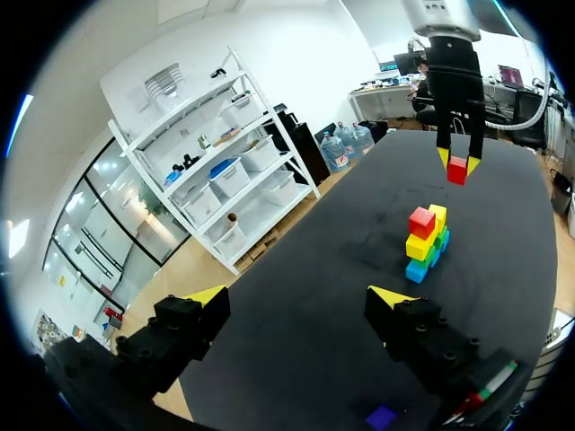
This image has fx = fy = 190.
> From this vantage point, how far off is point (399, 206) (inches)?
about 15.8 inches
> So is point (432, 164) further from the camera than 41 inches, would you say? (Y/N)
N
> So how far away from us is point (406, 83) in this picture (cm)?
about 150.8 centimeters
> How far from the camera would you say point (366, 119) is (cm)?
about 255.1 centimeters
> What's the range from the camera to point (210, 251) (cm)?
about 145.4 centimeters
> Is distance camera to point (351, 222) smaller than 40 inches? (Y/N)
Y
